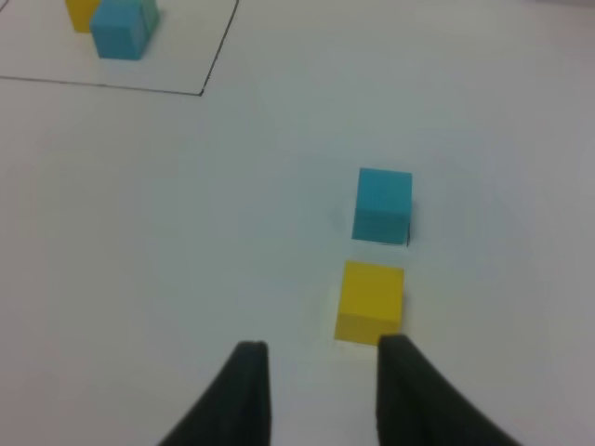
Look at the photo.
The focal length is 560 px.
Calculate the distance from the template at x=177, y=70 to the yellow block at x=371, y=301. (in mm) No need to be exact. Number only.
349
In this picture, how far from the camera is the yellow block at x=371, y=301 in mm? No need to be exact. Number only.
364
Estimate how far from the lens the sky-blue block at x=381, y=205 is. (in mm) No need to be exact. Number only.
411
Can you tell whether the yellow block at x=371, y=301 is broader than 20 millimetres? Answer yes or no.
Yes.
